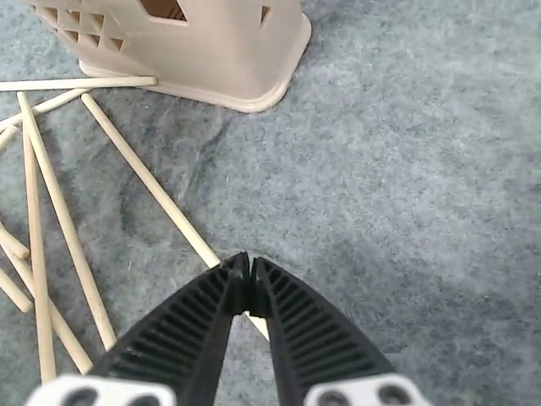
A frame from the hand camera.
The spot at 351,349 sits 0.087 meters from the camera.
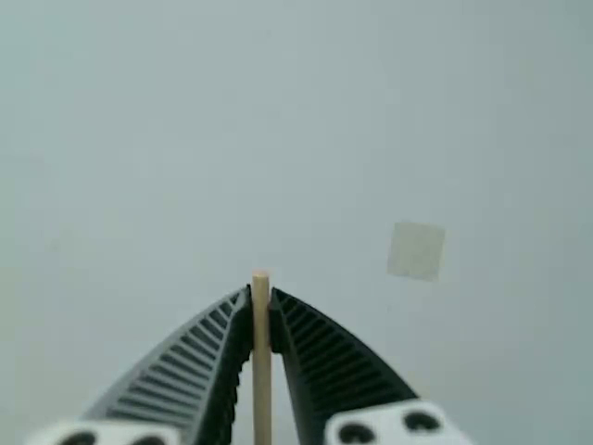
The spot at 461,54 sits 0.410 meters from the camera.
